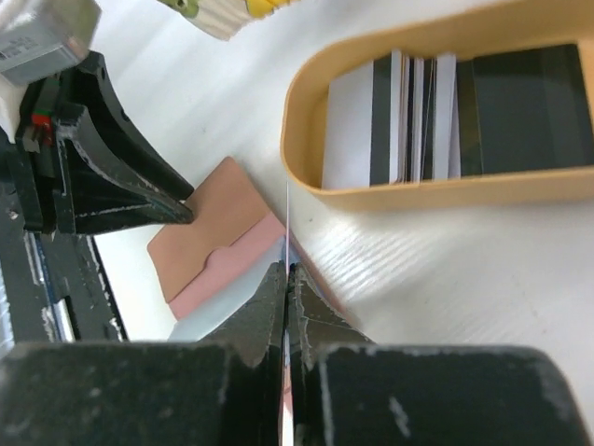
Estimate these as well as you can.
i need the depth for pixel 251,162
Somewhere near 30.8 centimeters.
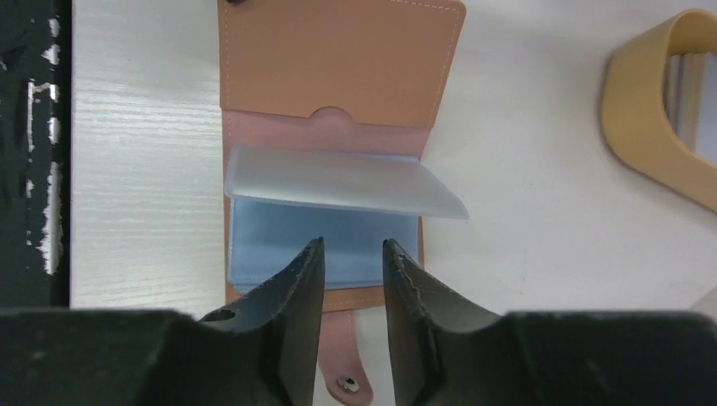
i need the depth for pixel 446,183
Somewhere near 21.4 centimeters.
